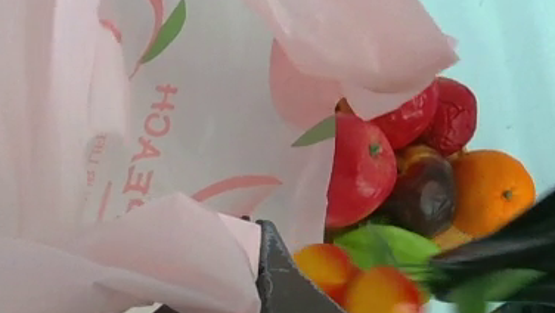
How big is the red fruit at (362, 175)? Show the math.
Actual span: about 6.6 cm
Edge pixels: (357, 222), (369, 122)
Span in pixels = sqrt((369 - 357)^2 + (222 - 122)^2) = 101 px
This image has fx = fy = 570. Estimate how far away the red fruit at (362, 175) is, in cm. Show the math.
Distance from the camera = focal length * actual span / span in pixels = 570 * 6.6 / 101 = 37.2 cm
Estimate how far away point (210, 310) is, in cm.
8.7
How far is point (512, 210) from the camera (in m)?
0.450
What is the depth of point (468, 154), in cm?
47.8
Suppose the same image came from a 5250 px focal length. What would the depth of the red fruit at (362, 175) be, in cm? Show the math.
Distance from the camera = focal length * actual span / span in pixels = 5250 * 6.6 / 101 = 343.1 cm
